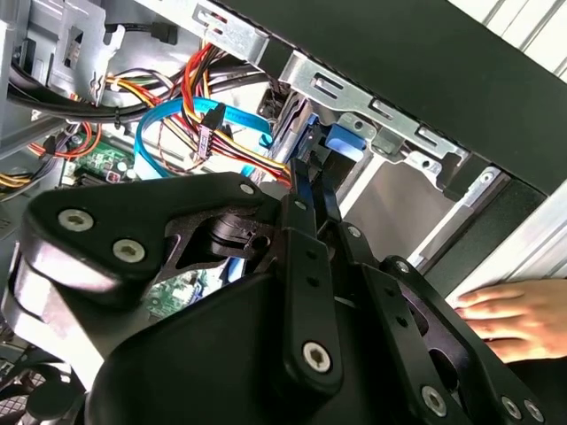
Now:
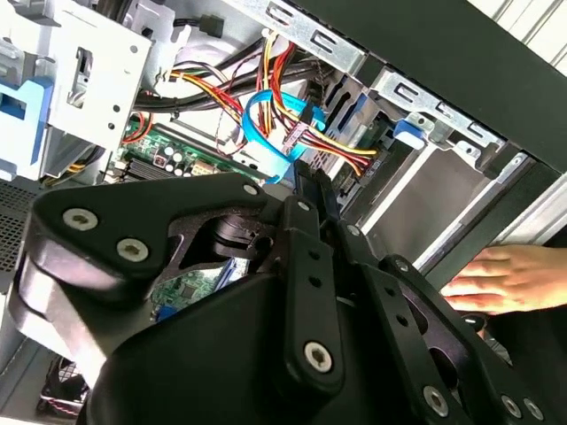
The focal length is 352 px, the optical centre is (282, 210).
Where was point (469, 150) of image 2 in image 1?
[425, 164]
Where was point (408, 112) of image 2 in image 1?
[339, 113]
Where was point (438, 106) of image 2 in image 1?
[372, 104]
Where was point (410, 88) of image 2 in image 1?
[332, 81]
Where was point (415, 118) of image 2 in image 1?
[350, 121]
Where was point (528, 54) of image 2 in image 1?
[482, 33]
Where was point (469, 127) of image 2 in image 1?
[418, 132]
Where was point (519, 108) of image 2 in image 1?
[479, 107]
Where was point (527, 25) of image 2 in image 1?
[523, 29]
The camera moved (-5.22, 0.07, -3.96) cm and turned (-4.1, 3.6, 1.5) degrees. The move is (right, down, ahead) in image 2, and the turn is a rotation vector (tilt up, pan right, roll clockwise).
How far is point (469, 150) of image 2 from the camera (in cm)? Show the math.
Same point in image 1: (425, 164)
Lens distortion: small
Without the rotation = (425, 164) rotated by (4.1, -3.6, -1.5) degrees = (400, 136)
Disparity in x = 400 − 469 = -69 px
Pixels from centre = 400 − 282 = 118 px
Depth = (focal length × move right − pixels from centre × move ahead) / disparity = (352 × (-5.22) − 118 × (-3.96)) / (-69) = (-1837.44 − (-467.28)) / (-69) = -1370.16 / (-69) = 19.9 cm
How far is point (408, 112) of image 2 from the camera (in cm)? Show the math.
Same point in image 1: (339, 113)
Lens distortion: small
Without the rotation = (339, 113) rotated by (4.1, -3.6, -1.5) degrees = (315, 85)
Disparity in x = 315 − 408 = -93 px
Pixels from centre = 315 − 282 = 33 px
Depth = (focal length × move right − pixels from centre × move ahead) / disparity = (352 × (-5.22) − 33 × (-3.96)) / (-93) = (-1837.44 − (-130.68)) / (-93) = -1706.76 / (-93) = 18.4 cm
